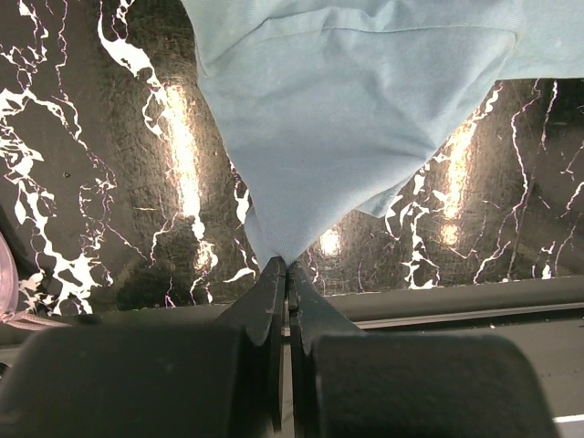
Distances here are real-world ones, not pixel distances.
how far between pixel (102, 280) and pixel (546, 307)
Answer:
36.4 cm
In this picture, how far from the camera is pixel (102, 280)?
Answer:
25.7 cm
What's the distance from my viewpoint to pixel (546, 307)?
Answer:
30.6 cm
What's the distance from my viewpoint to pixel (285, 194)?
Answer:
19.3 cm
